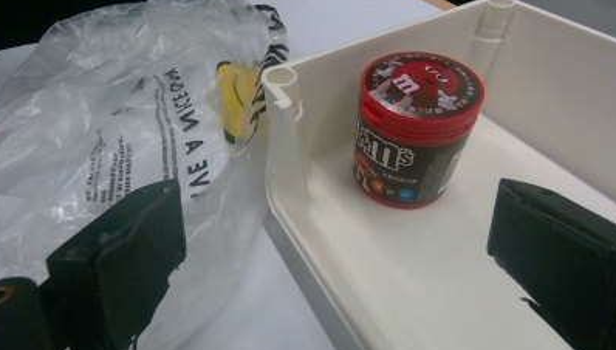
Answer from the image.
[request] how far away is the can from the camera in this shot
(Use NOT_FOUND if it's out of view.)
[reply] Estimated at 0.166 m.
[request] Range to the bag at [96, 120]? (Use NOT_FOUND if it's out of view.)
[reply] That's 0.248 m.
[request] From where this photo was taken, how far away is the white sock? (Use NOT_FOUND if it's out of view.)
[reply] NOT_FOUND
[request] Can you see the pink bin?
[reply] no
